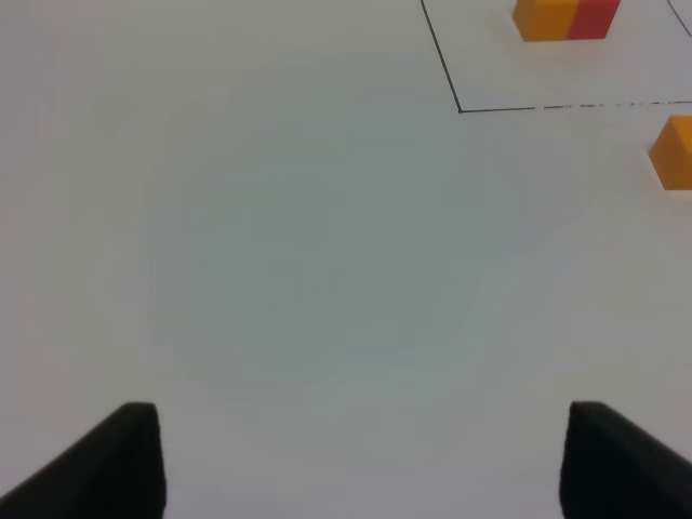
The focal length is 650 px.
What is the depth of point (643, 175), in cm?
49.0
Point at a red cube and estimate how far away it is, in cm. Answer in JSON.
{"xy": [591, 27], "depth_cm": 57.8}
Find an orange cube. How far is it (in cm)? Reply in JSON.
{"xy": [671, 151], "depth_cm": 47.8}
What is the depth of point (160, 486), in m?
0.12
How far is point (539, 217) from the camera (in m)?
0.46
